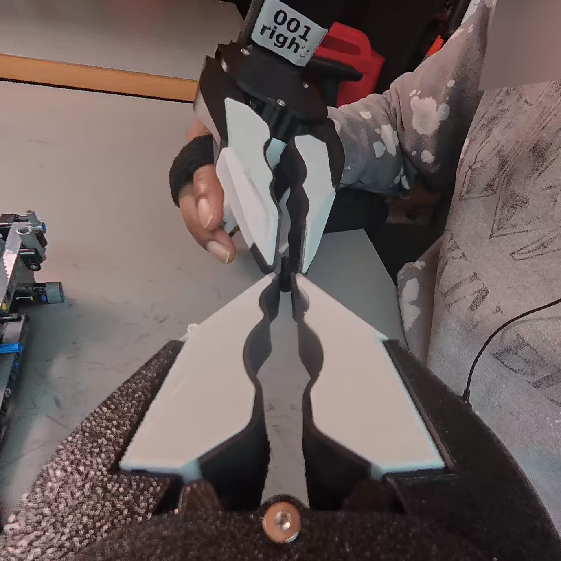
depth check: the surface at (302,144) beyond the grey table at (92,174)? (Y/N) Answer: N
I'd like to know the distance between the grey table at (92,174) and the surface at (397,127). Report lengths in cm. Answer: Somewhere around 33.3 centimetres.
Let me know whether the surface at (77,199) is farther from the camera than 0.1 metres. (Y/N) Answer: Y
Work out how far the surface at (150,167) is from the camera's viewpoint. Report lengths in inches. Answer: 16.2 inches, roughly.
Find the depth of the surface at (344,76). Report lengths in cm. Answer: Somewhere near 85.2 centimetres.
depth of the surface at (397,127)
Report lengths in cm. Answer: It's 35.9 centimetres away.
